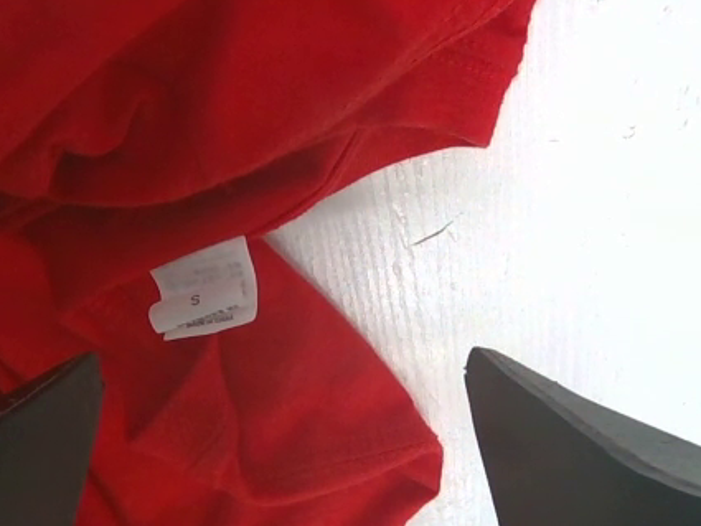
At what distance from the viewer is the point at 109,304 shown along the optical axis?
177mm

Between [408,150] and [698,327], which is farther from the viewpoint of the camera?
[698,327]

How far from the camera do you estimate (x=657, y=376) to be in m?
0.24

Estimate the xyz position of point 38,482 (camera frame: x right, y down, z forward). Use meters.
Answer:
(-0.055, 0.039, 0.107)

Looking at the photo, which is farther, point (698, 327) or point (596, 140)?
point (698, 327)

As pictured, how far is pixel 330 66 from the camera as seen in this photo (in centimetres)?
11.8

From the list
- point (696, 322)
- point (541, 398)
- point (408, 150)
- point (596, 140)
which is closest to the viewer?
point (541, 398)

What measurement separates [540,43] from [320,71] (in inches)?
3.81

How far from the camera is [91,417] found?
0.450ft

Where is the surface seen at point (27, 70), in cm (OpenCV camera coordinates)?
(-5.2, -3.1, 10.0)

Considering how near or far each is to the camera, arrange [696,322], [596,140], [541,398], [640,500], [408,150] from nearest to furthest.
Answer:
1. [640,500]
2. [541,398]
3. [408,150]
4. [596,140]
5. [696,322]

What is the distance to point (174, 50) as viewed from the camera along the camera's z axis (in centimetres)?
11.8

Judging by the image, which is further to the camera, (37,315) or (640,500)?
(37,315)

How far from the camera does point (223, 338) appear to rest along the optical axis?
0.20 metres

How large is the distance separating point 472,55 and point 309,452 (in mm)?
133

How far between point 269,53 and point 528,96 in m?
0.10

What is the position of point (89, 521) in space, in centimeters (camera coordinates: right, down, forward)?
(-8.9, 8.8, 20.7)

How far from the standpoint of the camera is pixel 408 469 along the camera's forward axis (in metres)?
0.23

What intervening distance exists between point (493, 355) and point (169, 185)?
8.0 centimetres

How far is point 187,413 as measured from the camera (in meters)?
0.20

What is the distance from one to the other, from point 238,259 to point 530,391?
7.6 cm

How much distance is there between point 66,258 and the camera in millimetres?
163

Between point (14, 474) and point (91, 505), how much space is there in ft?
0.41
